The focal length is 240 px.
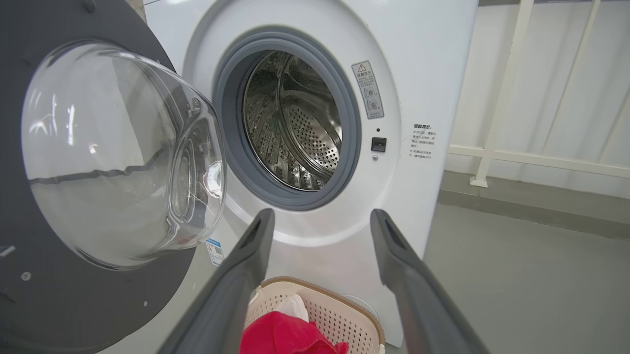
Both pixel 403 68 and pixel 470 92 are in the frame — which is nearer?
pixel 403 68

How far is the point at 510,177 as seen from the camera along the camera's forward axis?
1125mm

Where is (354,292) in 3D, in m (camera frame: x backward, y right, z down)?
(-0.496, 0.083, 0.240)

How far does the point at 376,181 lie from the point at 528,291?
64.8 centimetres

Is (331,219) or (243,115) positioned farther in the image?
(243,115)

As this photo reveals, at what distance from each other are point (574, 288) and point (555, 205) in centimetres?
44.9

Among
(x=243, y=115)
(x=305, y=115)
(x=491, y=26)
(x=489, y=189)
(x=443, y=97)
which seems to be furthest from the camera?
(x=489, y=189)

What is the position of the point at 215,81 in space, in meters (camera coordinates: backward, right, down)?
(-0.472, -0.194, -0.189)

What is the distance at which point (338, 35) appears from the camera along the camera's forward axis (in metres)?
0.337

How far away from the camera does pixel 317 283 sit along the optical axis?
0.541 meters

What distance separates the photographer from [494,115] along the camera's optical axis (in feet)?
3.098

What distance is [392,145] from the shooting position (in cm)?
36.2

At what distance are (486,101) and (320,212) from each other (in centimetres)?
96.3

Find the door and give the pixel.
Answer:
(122, 147)

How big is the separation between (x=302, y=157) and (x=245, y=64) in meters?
0.416

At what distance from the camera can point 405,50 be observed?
0.965 ft

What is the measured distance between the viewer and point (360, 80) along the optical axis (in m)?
0.350

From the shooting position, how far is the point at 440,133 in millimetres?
312
